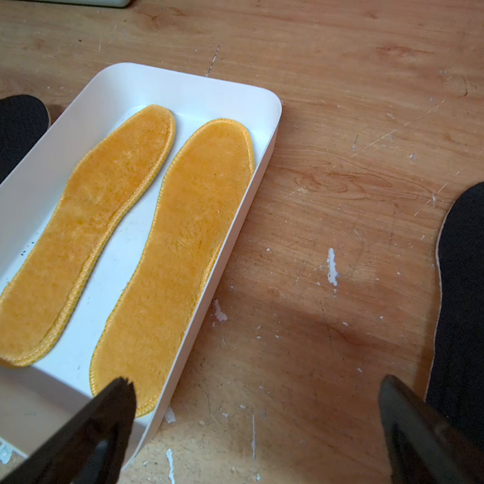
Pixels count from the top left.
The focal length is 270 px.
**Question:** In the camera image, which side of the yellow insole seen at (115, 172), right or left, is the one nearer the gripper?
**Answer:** right

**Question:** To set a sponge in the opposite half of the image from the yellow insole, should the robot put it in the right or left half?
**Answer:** right

